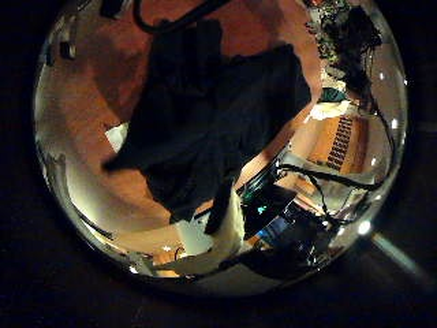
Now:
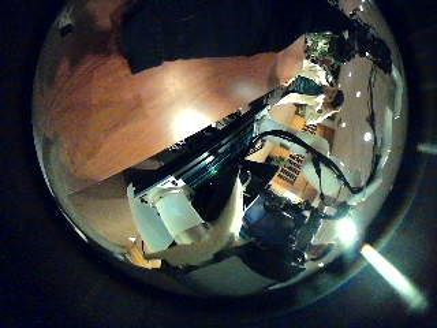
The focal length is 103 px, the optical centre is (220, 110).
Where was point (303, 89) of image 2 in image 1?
[327, 98]
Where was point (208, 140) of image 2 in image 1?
hidden
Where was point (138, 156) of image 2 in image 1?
[206, 207]
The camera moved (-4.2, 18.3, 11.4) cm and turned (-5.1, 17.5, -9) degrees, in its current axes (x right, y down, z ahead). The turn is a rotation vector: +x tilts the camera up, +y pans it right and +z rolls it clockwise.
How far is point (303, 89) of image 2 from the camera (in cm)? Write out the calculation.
Same point in image 1: (327, 98)
Lens distortion: too large to triangulate
Depth ≈ 89.4 cm
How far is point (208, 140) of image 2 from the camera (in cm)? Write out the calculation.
Same point in image 1: hidden, so can't triangulate
Depth ≈ 31.3 cm
